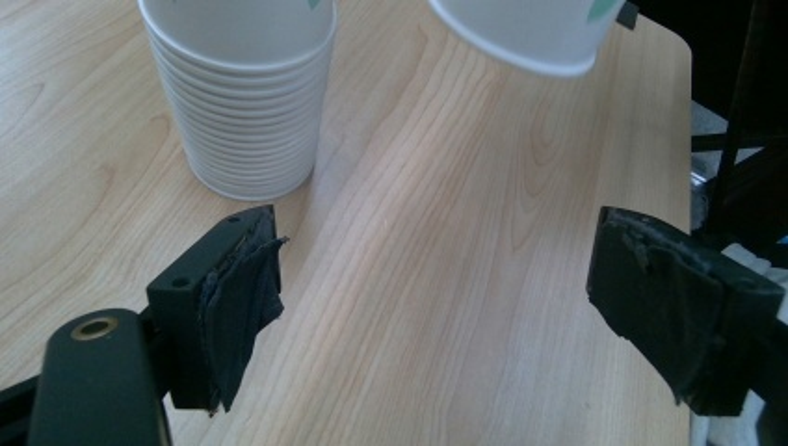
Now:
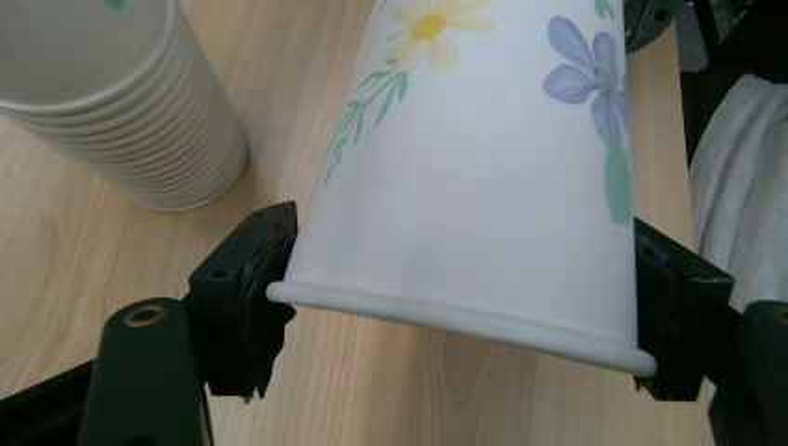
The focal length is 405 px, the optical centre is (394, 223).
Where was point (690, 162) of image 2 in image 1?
hidden
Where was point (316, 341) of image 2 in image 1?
[329, 362]
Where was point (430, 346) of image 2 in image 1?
[436, 400]
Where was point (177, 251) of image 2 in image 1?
hidden
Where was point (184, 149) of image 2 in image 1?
[281, 142]
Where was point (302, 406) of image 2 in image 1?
[297, 424]
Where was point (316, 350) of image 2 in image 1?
[327, 371]
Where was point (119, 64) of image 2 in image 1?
[287, 50]
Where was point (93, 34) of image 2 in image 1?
[286, 20]
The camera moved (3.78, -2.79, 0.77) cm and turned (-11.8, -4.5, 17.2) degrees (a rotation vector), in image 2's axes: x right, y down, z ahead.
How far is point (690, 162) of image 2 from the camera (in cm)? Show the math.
In image 1: hidden, so can't triangulate
Depth ≈ 25.9 cm
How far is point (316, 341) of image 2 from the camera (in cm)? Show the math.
In image 1: (329, 362)
Lens distortion: small
With the camera's turn undone = (329, 362) rotated by (11.8, 4.5, -17.2) degrees = (393, 282)
Shift in x = 393 − 316 = 77 px
Pixels from centre = 393 − 394 = -1 px
Depth = (focal length × move right − pixels from centre × move ahead) / shift = (405 × 3.78 − (-1) × 0.77) / 77 = (1530.9 − (-0.77)) / 77 = 1531.67 / 77 = 19.9 cm
